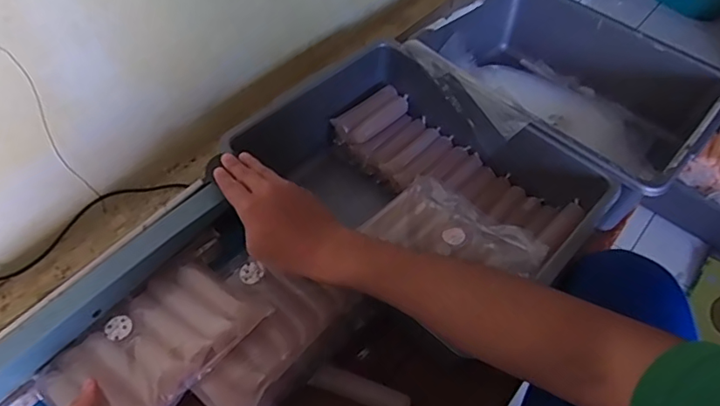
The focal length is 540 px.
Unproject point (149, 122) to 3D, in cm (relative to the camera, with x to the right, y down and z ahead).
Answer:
(-24.3, -9.2, 63.6)

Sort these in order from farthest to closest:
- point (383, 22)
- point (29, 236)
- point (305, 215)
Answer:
point (383, 22)
point (29, 236)
point (305, 215)

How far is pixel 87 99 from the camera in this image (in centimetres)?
56.7

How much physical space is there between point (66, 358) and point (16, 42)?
28.7 cm

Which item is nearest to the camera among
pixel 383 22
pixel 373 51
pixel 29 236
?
pixel 29 236

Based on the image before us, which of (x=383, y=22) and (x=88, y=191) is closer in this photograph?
(x=88, y=191)

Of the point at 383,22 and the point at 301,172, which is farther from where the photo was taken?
the point at 383,22

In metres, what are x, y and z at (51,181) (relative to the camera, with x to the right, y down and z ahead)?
(-0.327, -0.022, 0.584)

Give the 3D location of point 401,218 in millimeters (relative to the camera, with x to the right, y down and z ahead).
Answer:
(49, 19, 610)

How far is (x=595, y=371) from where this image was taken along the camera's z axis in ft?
1.223

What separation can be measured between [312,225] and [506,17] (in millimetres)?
636

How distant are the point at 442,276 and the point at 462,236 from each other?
6.43 inches

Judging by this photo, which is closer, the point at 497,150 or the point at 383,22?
the point at 497,150

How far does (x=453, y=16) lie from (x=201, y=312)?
56.8 centimetres

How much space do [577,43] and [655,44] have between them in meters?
0.124

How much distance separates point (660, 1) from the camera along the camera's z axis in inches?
63.23

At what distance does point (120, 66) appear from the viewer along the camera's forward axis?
0.575 m

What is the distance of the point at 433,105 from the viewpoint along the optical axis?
0.747m

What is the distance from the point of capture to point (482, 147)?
0.722 meters

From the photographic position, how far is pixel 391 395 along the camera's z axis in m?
0.555

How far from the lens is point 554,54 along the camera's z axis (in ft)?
3.008

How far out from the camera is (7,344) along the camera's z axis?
46.3 centimetres

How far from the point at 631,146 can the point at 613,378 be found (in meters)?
0.534
